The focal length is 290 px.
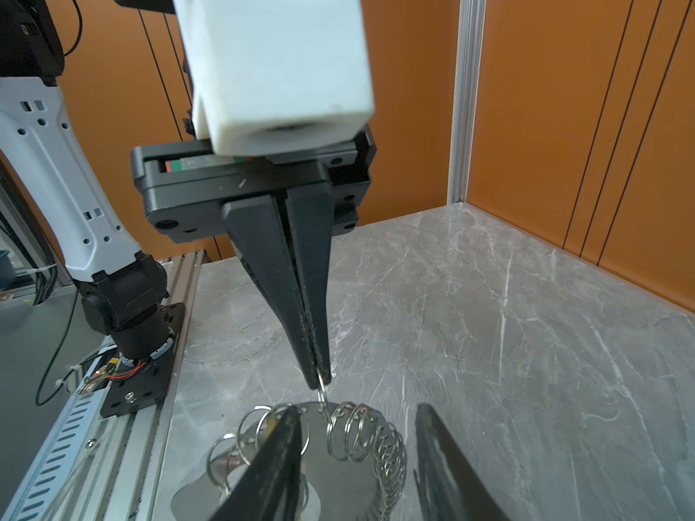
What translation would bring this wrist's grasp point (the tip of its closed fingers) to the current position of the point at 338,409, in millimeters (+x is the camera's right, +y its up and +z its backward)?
(-6, -15, -39)

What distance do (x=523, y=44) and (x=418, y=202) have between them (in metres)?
0.42

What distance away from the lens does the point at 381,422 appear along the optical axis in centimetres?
13.9

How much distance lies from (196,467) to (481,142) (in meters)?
0.84

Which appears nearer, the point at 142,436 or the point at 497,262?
the point at 142,436

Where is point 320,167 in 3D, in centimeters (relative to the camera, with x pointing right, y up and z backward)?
(-1.1, 3.8, -12.6)

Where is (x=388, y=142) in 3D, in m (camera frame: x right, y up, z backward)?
(0.108, 0.292, -0.760)

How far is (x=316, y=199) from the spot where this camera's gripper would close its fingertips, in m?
0.08

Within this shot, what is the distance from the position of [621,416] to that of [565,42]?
58.1 centimetres

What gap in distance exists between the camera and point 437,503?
7.2 centimetres

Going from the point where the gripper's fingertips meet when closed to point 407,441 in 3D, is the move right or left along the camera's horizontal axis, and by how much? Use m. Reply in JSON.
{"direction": "right", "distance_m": 0.061}

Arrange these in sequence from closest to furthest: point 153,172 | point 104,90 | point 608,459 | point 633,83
1. point 153,172
2. point 608,459
3. point 633,83
4. point 104,90

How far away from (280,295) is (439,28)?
2.660 ft

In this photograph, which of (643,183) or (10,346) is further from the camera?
(10,346)

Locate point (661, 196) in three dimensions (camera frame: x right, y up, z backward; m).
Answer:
(0.494, 0.094, -0.438)

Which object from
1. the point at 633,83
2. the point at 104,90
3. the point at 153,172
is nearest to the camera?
the point at 153,172

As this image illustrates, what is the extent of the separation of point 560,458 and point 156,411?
45.5cm

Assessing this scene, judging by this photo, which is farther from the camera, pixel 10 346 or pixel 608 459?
pixel 10 346

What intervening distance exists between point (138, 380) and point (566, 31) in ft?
2.88

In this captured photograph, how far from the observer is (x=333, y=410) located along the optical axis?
5.31 inches

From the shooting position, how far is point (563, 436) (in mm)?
296

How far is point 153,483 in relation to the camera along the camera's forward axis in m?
0.31

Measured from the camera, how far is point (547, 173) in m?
0.61

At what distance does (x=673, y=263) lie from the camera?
0.45 m

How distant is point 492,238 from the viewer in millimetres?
643

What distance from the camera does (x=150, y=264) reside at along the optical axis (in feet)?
1.32

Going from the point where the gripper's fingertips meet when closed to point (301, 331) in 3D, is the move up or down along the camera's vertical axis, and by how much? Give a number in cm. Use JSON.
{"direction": "up", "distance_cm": 2.0}
